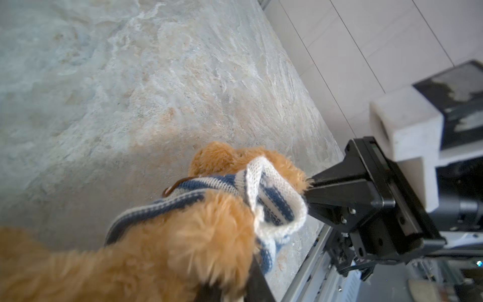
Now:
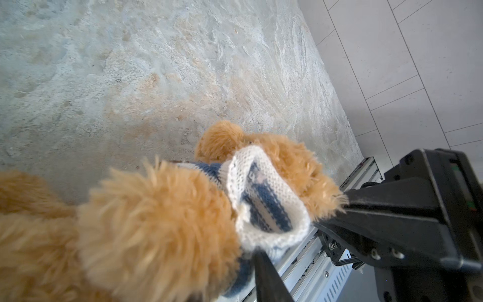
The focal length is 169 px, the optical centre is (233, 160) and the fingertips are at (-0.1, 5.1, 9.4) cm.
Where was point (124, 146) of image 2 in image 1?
[148, 176]
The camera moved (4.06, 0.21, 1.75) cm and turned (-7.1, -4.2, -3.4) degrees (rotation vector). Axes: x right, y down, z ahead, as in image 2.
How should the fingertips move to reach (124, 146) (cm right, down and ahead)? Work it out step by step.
Match in image 1: (148, 176)
Lens distortion: small
Without the rotation = (148, 176) rotated by (7.1, 4.2, 3.4) degrees = (163, 150)
Shift in x = 163 - 124 = 39 px
Pixels from centre = 163 - 233 = -70 px
Depth = (focal length * move right - pixels from centre * move ahead) / shift = (169 * 4.06 - (-70) * 1.75) / 39 = (686.14 - (-122.5)) / 39 = 808.64 / 39 = 20.7 cm
Right of the camera = (x - centre x) * depth / focal length = (124 - 233) * 20.7 / 169 = -13.4 cm
Down from the camera = (y - centre y) * depth / focal length = (146 - 160) * 20.7 / 169 = -1.7 cm
Offset = (right, down, depth) - fingertips = (-13.4, -1.7, 20.7) - (-0.1, 5.1, 9.4) = (-13.3, -6.8, 11.3) cm
Is that point where the fingertips would close? no
